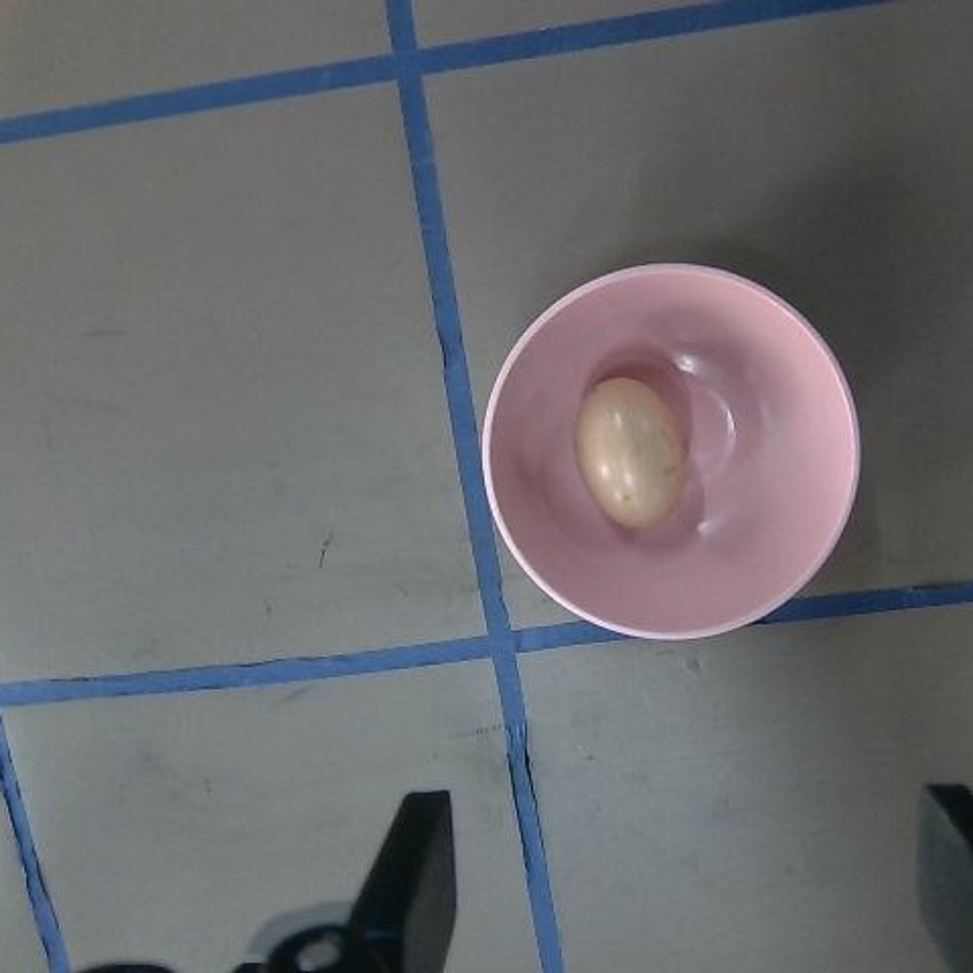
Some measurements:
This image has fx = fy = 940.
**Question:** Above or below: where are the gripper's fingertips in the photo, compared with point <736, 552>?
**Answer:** below

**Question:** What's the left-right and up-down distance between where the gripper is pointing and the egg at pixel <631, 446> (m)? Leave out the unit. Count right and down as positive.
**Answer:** [-0.004, -0.053]

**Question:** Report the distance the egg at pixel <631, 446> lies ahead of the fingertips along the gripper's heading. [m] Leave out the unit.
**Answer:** 0.197

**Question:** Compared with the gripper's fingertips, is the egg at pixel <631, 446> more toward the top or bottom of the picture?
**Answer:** top

